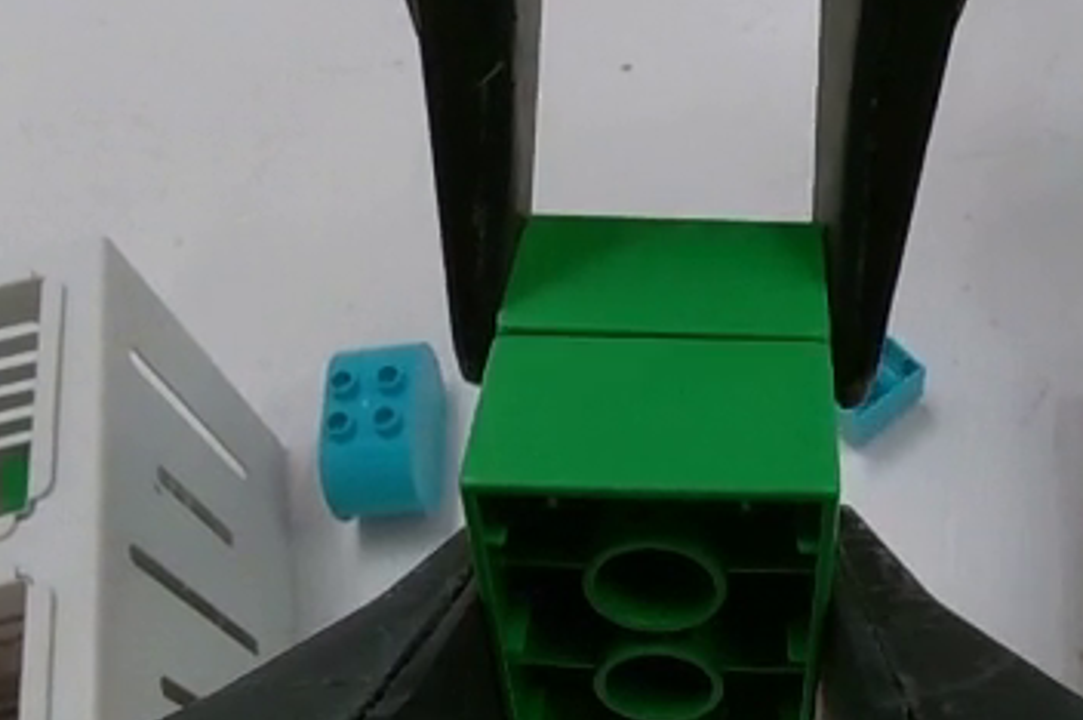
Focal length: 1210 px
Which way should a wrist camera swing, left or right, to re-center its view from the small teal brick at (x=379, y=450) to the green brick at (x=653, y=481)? Right
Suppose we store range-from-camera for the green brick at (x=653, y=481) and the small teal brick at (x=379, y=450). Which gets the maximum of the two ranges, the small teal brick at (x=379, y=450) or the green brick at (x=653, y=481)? The small teal brick
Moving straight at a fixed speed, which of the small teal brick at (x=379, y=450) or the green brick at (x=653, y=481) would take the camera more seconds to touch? The small teal brick
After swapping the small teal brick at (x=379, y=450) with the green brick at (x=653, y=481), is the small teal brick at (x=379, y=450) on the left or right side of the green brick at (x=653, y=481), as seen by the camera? Right
